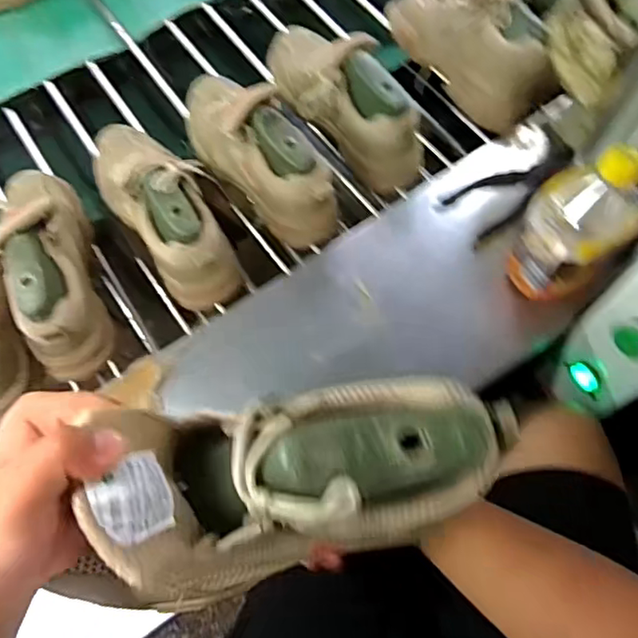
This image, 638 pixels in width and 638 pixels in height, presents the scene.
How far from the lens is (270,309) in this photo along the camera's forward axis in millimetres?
695

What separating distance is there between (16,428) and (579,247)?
53.2cm

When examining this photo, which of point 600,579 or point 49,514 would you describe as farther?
point 600,579

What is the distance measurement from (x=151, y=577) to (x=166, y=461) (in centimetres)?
6.0

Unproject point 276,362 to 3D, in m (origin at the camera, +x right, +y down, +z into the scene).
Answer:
(-0.048, 0.049, 0.677)

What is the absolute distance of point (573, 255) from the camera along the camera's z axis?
60.5cm

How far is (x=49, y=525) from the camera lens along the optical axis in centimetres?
25.4

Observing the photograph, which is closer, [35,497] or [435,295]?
[35,497]

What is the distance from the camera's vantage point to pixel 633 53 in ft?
1.957

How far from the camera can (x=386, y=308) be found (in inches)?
28.84

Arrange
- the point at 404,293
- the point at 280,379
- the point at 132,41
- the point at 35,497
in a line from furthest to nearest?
the point at 132,41
the point at 404,293
the point at 280,379
the point at 35,497

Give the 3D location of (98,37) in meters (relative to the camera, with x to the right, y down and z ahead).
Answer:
(-0.353, -0.450, 0.937)

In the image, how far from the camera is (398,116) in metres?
0.714

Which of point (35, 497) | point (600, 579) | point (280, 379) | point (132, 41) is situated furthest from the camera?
point (132, 41)

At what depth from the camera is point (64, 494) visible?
9.96 inches

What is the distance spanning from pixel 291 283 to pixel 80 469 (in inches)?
18.88

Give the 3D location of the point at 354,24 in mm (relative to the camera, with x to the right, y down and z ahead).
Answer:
(58, -492, 994)

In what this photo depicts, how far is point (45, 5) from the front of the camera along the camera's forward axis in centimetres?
98.5

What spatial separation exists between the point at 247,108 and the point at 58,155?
2.325 feet

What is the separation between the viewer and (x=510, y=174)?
31.36 inches

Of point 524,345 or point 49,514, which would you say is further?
point 524,345

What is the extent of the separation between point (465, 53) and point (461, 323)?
389mm

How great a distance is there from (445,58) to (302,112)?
229mm
